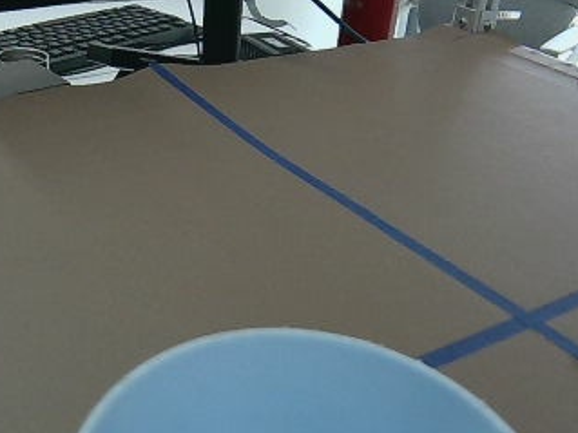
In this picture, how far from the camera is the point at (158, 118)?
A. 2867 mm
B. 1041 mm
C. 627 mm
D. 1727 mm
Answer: C.
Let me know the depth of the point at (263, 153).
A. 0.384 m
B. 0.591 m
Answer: B.
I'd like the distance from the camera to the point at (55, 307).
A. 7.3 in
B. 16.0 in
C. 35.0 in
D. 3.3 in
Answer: B.
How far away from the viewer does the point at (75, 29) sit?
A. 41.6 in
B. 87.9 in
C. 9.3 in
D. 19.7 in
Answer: A.
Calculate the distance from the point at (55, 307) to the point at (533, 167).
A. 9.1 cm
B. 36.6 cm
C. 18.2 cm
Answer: B.
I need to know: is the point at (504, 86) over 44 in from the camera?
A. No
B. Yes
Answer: A.
